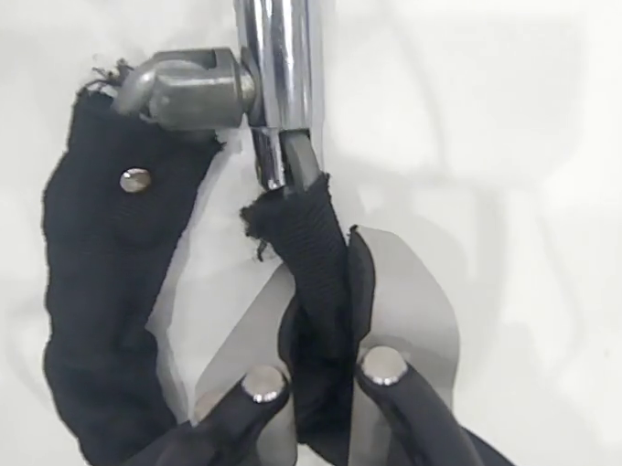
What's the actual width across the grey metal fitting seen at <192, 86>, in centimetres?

1.6

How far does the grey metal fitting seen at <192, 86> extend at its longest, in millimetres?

30

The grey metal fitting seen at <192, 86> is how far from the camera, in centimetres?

8.8

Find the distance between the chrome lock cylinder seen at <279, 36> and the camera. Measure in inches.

3.4

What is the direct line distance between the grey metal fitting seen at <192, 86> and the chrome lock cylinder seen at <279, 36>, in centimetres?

2.0

